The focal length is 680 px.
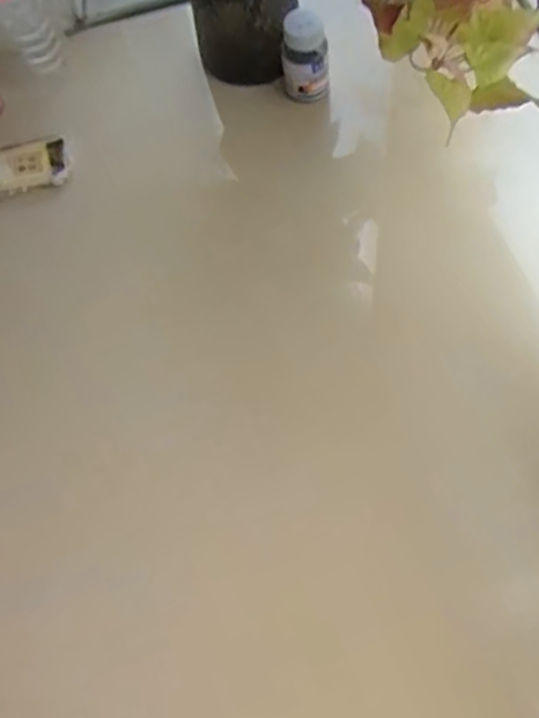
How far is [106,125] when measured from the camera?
30.33 inches

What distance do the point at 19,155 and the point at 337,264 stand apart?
0.548 metres

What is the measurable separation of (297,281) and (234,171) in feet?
0.908

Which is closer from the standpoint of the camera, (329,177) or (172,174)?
(172,174)

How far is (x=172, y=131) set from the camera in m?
0.798

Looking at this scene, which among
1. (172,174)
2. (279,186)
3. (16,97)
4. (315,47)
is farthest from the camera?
(279,186)

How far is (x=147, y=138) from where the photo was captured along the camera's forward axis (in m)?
0.794

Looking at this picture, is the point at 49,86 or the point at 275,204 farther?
the point at 275,204

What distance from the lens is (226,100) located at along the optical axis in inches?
28.66

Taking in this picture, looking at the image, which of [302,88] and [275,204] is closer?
[302,88]

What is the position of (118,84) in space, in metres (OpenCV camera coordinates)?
(-0.164, -0.300, 0.746)

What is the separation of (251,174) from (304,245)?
192mm

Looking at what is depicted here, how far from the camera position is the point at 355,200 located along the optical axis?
0.971 m

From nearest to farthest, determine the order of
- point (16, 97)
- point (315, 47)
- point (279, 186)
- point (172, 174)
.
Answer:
point (315, 47), point (16, 97), point (172, 174), point (279, 186)

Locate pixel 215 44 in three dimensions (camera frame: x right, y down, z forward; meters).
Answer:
(-0.052, -0.307, 0.655)

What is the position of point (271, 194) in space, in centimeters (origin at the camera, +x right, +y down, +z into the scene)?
(0.3, -22.5, 92.3)

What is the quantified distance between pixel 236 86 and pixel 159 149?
152 millimetres

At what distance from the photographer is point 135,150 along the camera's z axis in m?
0.801

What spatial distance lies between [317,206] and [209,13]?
38.4cm

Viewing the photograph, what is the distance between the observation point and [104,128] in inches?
30.38

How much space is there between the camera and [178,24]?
0.720 metres

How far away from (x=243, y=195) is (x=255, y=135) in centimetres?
11.7

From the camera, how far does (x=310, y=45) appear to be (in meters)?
0.610
